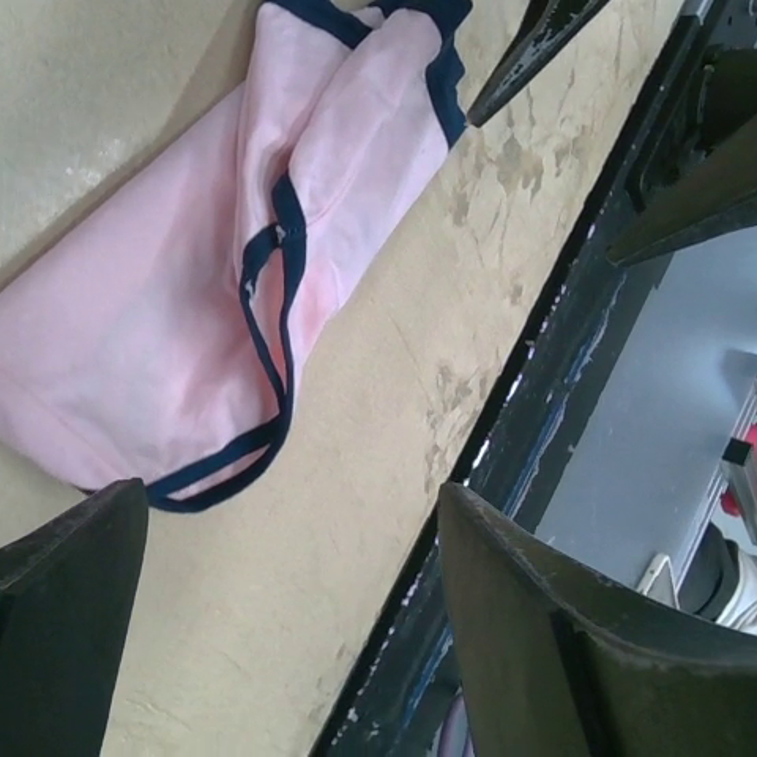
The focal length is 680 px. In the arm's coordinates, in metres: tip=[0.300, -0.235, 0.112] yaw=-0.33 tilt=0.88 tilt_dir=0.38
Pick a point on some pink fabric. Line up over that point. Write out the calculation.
Pink fabric: at (104, 369)
Going straight down, the gripper lands at: (91, 386)
Error right in the picture: about 0.006 m
Error up in the picture: about 0.005 m
Picture right, in the arm's axes = (cos(yaw), sin(yaw)) = (cos(-0.33), sin(-0.33)) = (0.946, -0.324)
Picture up, in the arm's axes = (-sin(yaw), cos(yaw)) = (0.324, 0.946)
Move = error right * picture right + error up * picture up = 0.006 * (0.946, -0.324) + 0.005 * (0.324, 0.946) = (0.007, 0.003) m
New position = tip + move = (0.300, -0.235) + (0.007, 0.003) = (0.307, -0.232) m
Distance to move = sqrt(0.007^2 + 0.003^2) = 0.008 m
Lined up to begin with (within 0.02 m)? 0.008 < 0.02, so yes
